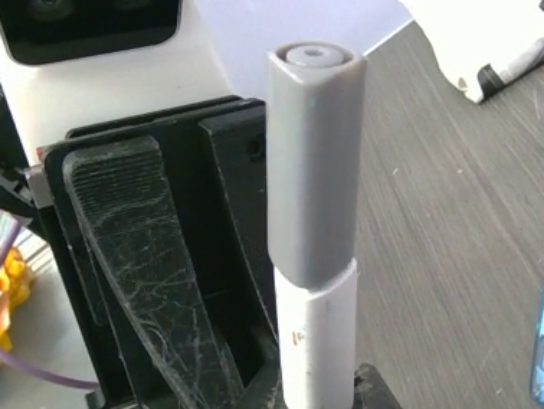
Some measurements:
Input: Along whichever side is longest, how long is the grey pen cap at (314,95) (centimetres)? Round it. Leave out the unit.
Output: 3
Input: Guess how far the grey pen cap at (314,95) is from the lens. Give it in centimetres. Round it. Leave out the unit.
Output: 7
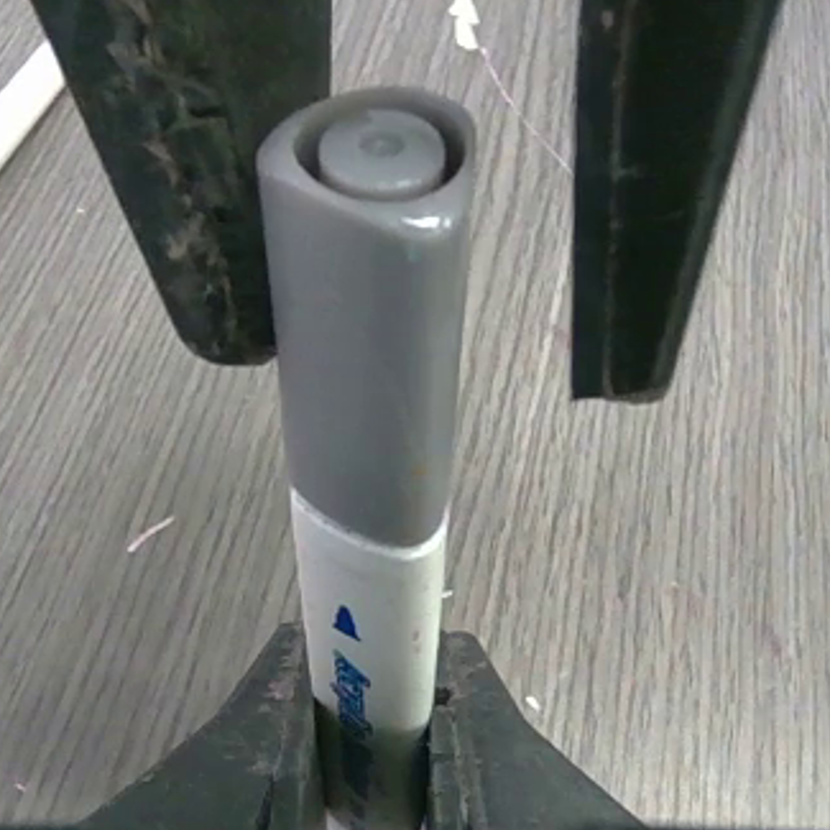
Input: Guess how far the grey pen cap at (363,164) is from the lens. Give it in centimetres. Round it. Leave out the unit.
Output: 6
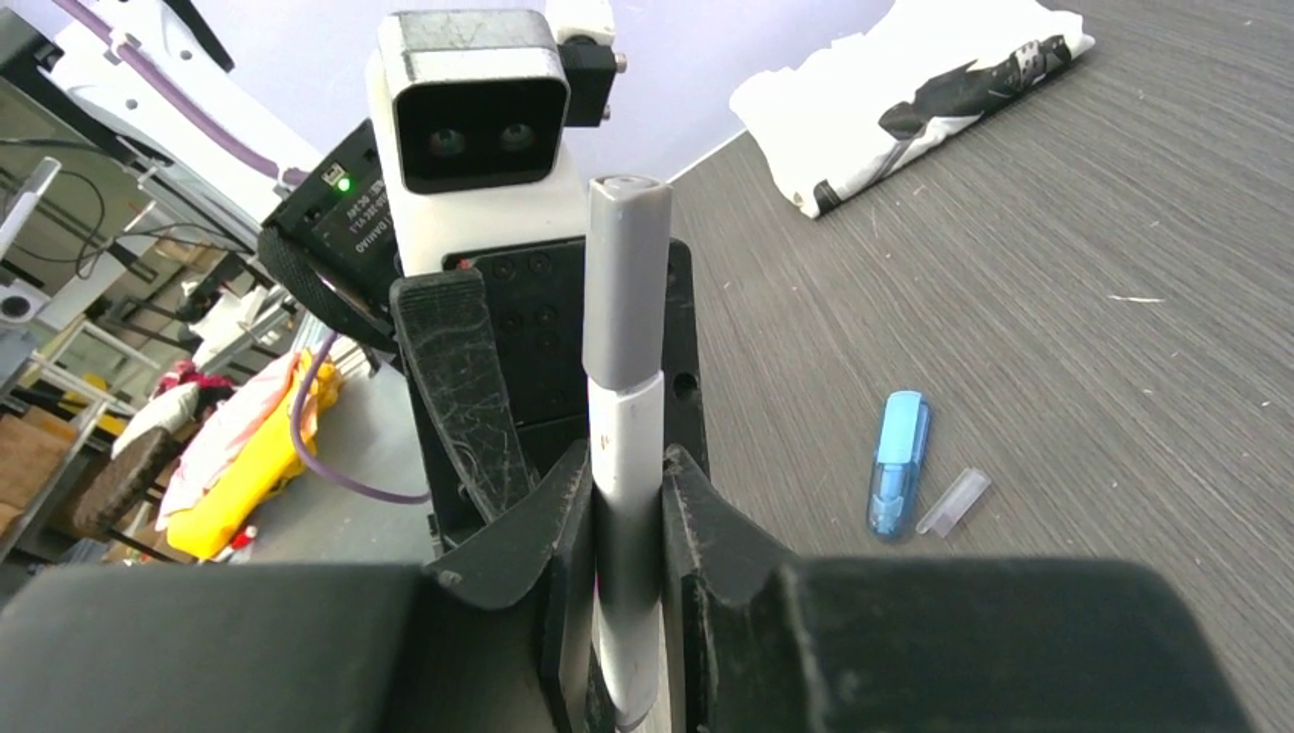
Input: Guess how far the grey pen cap at (630,199) is from the lens. Give it in centimetres. Round it. Leave out the unit.
Output: 9
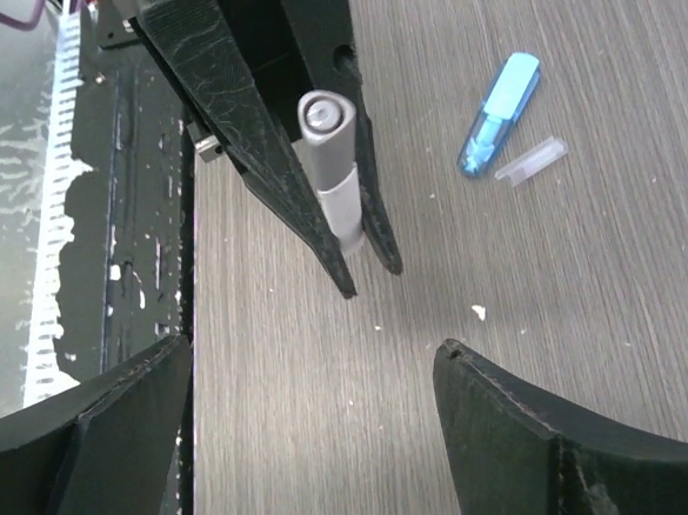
Input: Guess how far the blue-capped pen at (515,81) is from the lens. Give it in centimetres. Round it. Leave out the unit.
Output: 33
